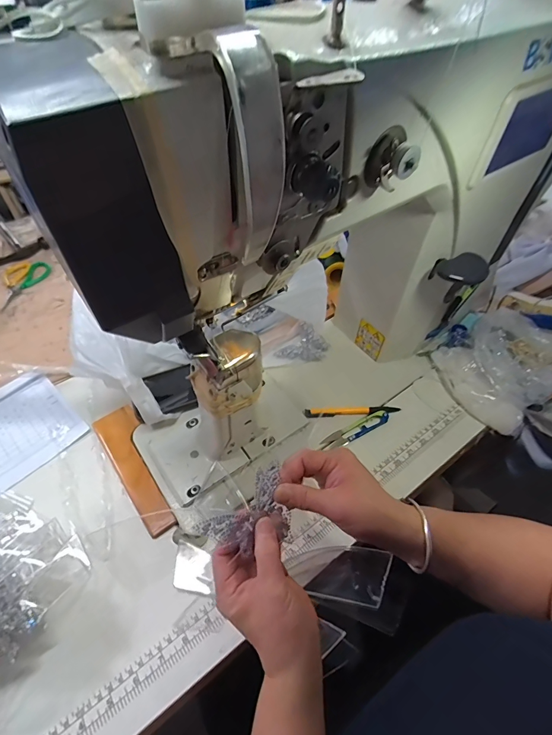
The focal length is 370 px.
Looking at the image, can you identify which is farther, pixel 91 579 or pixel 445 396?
pixel 445 396

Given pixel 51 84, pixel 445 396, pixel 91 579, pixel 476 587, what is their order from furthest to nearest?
pixel 445 396 > pixel 91 579 > pixel 476 587 > pixel 51 84

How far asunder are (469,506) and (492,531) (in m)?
0.794

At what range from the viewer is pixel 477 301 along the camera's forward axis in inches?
26.36

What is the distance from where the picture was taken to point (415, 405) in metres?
0.552

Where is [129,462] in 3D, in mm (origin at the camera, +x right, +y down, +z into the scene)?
(-194, 126, 492)

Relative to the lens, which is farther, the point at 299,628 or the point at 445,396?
the point at 445,396

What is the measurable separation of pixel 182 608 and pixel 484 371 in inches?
18.49

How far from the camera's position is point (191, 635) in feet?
1.217

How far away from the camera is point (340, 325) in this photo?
62.9 cm

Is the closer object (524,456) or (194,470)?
(194,470)

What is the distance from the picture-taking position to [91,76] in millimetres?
160

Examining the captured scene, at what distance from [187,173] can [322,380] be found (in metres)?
0.424

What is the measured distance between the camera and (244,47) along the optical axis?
0.150 meters

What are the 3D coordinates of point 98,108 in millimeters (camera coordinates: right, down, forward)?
(-75, -109, 157)

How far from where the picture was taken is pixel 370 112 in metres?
0.229

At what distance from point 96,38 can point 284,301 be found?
420mm

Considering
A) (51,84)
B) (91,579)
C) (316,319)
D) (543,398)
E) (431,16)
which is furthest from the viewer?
(316,319)

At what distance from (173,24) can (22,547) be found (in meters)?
0.513

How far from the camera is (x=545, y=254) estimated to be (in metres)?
0.725

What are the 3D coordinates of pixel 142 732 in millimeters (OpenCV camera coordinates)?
(-119, 324, 331)

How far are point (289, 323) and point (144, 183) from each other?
457mm

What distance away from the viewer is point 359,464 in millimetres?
352
